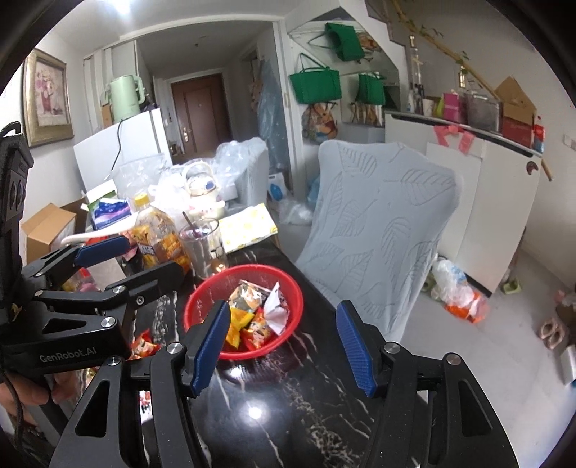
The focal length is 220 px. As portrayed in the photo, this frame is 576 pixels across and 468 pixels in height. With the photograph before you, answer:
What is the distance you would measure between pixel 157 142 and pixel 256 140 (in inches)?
21.64

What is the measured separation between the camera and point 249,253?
51.1 cm

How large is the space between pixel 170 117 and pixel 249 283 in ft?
12.406

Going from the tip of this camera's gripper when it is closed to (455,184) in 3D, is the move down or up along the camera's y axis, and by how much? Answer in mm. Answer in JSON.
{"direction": "up", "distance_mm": 153}

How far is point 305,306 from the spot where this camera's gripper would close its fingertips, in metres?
0.246

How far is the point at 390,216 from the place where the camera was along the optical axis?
19.13 inches

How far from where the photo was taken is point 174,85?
2620 mm

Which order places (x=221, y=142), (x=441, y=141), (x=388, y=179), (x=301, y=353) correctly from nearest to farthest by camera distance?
(x=301, y=353)
(x=388, y=179)
(x=441, y=141)
(x=221, y=142)

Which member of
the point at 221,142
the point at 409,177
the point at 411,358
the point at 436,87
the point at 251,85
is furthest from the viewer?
the point at 221,142

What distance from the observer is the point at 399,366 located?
6.4cm

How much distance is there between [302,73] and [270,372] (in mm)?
1974

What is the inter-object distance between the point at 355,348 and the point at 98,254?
205 millimetres

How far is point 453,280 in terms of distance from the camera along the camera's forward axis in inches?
41.61

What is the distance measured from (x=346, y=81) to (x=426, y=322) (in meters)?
2.233

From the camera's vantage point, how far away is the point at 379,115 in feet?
6.685

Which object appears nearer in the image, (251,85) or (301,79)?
(301,79)

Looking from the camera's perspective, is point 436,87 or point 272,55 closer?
point 436,87

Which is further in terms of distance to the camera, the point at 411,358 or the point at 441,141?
the point at 441,141

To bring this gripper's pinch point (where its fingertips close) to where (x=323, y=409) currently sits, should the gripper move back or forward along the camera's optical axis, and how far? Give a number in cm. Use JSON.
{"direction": "forward", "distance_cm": 8.8}

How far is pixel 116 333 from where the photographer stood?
0.206 feet

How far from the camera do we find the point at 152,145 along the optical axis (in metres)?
0.871

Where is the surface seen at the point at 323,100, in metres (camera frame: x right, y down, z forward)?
(0.353, -1.286, 1.638)

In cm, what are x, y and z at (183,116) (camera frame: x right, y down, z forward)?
(-169.3, -219.0, 301.2)

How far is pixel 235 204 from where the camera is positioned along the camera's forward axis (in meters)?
0.776

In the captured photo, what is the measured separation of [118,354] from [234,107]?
3973 mm

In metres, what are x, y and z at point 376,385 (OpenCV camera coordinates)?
(0.032, 0.048, 0.061)

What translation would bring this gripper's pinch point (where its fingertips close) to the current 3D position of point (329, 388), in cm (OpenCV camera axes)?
(5.9, 14.9, 11.1)
